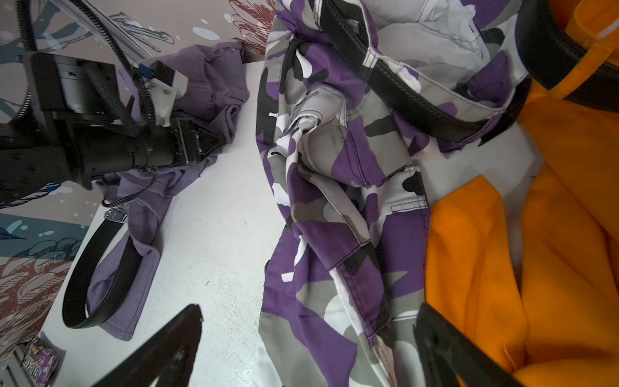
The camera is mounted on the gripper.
Query: how far till the fingertips are even with the black leather belt near x=551, y=54
In mm, please.
Result: 138 mm
Query: Looking at the gripper, is the black leather belt near x=551, y=54 off to its left or its right?
Result: Right
